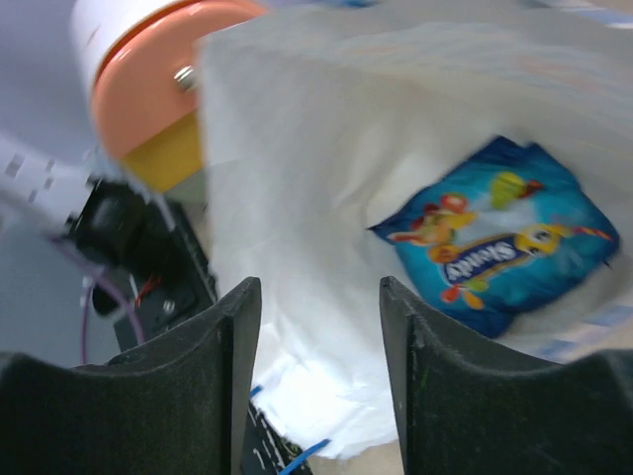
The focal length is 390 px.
Estimate the distance between the camera and point 356,296.
0.416 m
closest to cam between point 36,277 and point 55,195?
point 55,195
What's the range from the camera to point 370,320?
0.396 m
Find the real distance, not the image one, between point 388,318 and point 36,277.
0.657 m
Depth-wise, which is further back, point 388,318 or point 556,253?
point 556,253
Work out how far point 571,230 is from the camera's viewpoint.
0.334 m
Say how far point 556,253 is from point 356,296.
0.192 m
